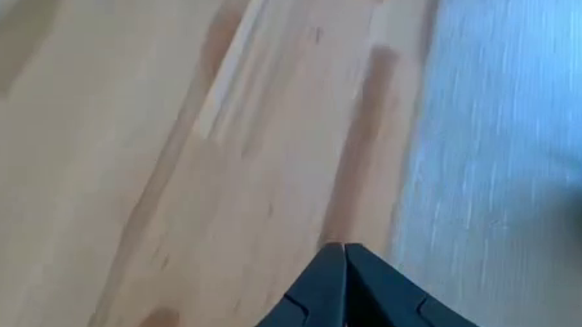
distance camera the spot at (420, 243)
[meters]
The camera is 0.247 meters from the spot at (420, 243).
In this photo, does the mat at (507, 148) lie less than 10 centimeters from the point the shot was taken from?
No.
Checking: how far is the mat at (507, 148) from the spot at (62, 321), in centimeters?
Somewhere around 28.6 centimeters.
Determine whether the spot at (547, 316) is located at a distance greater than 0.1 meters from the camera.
Yes.
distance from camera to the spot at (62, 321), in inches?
Looks like 7.7 inches.
